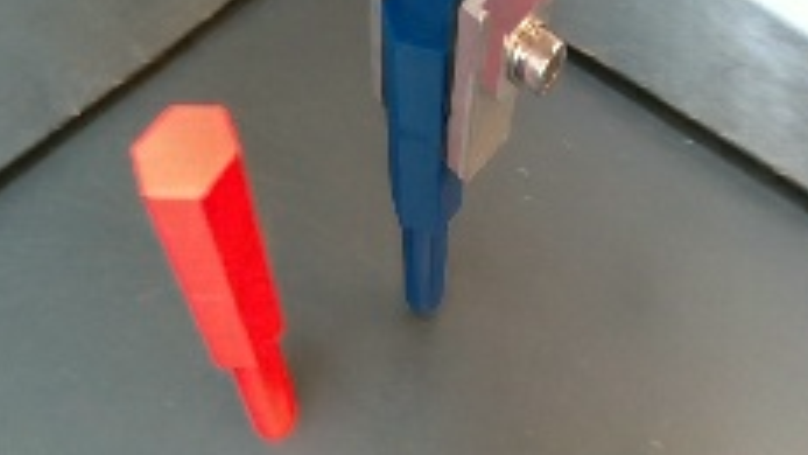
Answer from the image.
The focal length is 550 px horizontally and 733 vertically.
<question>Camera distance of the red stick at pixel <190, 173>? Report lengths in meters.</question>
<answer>Looking through the camera, the red stick at pixel <190, 173> is about 0.111 meters away.</answer>
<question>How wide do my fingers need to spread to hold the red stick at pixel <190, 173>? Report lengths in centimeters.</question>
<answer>In reality, the red stick at pixel <190, 173> is 2.0 centimeters wide.</answer>
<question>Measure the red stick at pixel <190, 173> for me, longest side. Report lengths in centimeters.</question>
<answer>The estimate for the length of the red stick at pixel <190, 173> is 9.1 centimeters.</answer>
